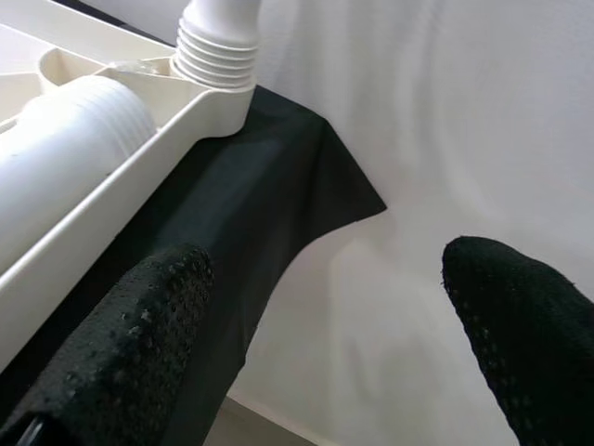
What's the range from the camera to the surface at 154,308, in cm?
The depth of the surface at 154,308 is 6.9 cm.

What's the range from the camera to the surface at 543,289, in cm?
The depth of the surface at 543,289 is 7.0 cm.

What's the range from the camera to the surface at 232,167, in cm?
The depth of the surface at 232,167 is 24.7 cm.

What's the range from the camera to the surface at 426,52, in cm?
The depth of the surface at 426,52 is 27.3 cm.

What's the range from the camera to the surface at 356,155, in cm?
The depth of the surface at 356,155 is 33.6 cm.

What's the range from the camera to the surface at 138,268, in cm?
The depth of the surface at 138,268 is 8.0 cm.

